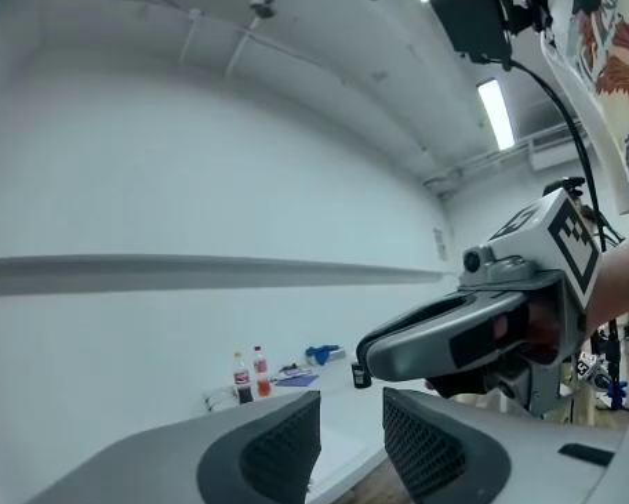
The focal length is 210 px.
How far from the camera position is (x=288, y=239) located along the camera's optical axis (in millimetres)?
1646

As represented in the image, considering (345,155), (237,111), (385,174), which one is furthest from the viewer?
(385,174)

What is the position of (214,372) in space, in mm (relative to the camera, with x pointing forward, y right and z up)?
(1171, -678, -750)

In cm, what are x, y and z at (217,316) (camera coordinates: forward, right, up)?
(130.9, -66.2, -41.4)

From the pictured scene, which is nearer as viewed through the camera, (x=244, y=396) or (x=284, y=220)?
(x=244, y=396)

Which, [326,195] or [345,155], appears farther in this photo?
[345,155]

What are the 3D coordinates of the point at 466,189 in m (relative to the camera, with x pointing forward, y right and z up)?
(3.731, 3.183, 1.458)

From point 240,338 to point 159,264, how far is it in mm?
726

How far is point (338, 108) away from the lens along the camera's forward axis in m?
2.336

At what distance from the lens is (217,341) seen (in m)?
1.253

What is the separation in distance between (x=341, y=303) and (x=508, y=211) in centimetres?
383.6

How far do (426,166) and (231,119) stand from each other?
3.185 m

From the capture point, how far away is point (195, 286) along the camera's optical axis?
1.297m

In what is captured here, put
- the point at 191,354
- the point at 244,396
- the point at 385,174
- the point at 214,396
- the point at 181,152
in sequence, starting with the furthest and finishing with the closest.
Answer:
the point at 385,174
the point at 181,152
the point at 191,354
the point at 214,396
the point at 244,396

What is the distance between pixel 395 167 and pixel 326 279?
2.371 metres

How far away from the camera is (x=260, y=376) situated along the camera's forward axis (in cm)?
97.1

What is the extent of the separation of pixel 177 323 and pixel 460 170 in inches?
172.45

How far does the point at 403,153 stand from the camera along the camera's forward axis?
10.066 feet

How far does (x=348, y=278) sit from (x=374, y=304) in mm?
467

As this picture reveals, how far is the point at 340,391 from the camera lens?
2.893 feet

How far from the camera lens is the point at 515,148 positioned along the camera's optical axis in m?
2.475

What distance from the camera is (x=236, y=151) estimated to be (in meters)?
1.604
